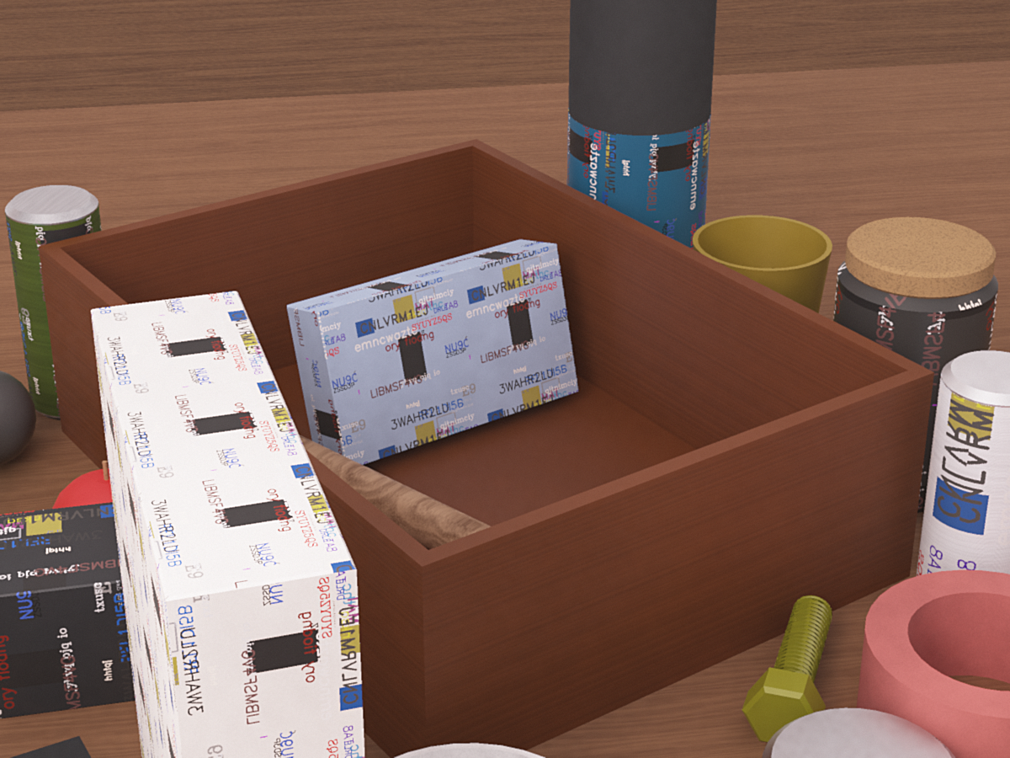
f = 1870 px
1. Set the gripper width for the box at <433, 349>: how wide is it? (Unit: centimeters) Round it. Spell it out.
ten centimetres
2. How do the box at <433, 349> and the bolt compare, which is closer to the camera?
the bolt
3. How long is the box at <433, 349> physically? (Unit: centimeters) Round it. Spell it out.
seventeen centimetres
